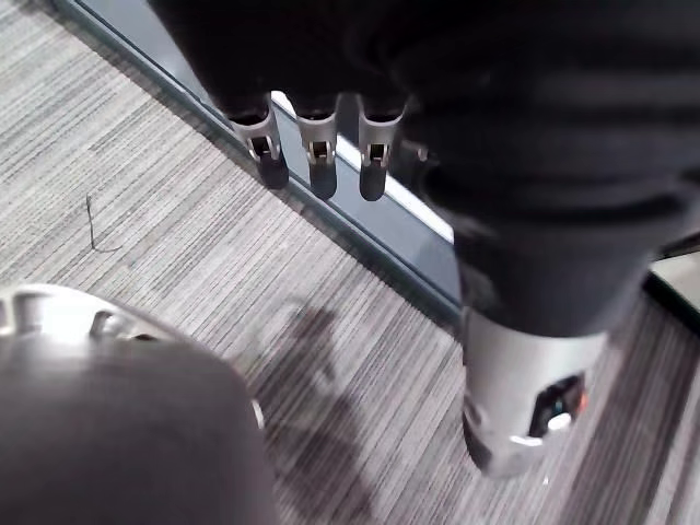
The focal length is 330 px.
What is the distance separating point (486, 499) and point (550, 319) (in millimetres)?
628

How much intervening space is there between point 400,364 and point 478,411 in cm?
50.0

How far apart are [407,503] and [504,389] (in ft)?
1.830

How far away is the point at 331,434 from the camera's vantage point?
0.533m

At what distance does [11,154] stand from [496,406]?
0.798 meters

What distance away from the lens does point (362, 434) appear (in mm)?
542

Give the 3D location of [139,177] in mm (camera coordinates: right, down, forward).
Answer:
(-379, -163, 573)

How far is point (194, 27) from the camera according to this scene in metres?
0.069

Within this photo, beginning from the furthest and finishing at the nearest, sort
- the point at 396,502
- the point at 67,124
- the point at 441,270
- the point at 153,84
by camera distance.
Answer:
the point at 153,84
the point at 67,124
the point at 396,502
the point at 441,270

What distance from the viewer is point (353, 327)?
58.0cm

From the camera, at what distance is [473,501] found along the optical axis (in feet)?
1.796

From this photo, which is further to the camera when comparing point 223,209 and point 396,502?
point 223,209

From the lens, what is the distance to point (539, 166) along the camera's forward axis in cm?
5.5

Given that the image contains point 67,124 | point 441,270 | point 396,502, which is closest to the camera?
point 441,270

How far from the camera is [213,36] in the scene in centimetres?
7.1

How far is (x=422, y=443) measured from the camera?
0.556 m

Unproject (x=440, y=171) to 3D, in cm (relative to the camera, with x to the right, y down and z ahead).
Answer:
(1.7, -2.1, 7.0)

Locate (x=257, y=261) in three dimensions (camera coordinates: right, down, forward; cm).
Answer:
(-17.7, -1.8, 57.6)

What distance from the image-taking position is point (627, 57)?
4.4 cm

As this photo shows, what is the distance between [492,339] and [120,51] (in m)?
0.826

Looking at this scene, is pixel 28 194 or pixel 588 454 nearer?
pixel 28 194

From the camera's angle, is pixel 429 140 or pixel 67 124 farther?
pixel 67 124

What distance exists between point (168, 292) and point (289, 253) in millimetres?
202
